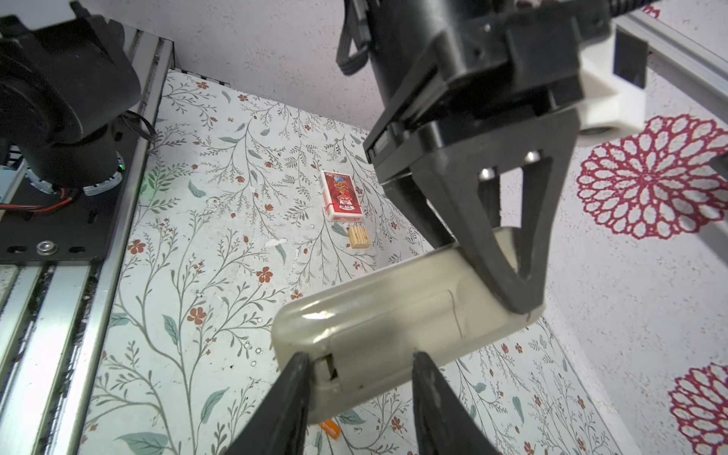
If I drew a straight line from the spot at x=470, y=236 to the spot at x=545, y=215, how long would it be in centimeters?
about 3.7 cm
Could you tell me how far apart the spot at x=510, y=154 and the spot at x=213, y=88 really are in centimeters?
about 50.8 cm
Does the spot at x=137, y=113 sit beyond the 20 cm mark from the camera?
yes
Need to know the nearer one: the spot at x=213, y=88 or the spot at x=470, y=236.
the spot at x=470, y=236
Is the spot at x=545, y=215 less than 8 cm out from the lens?
no
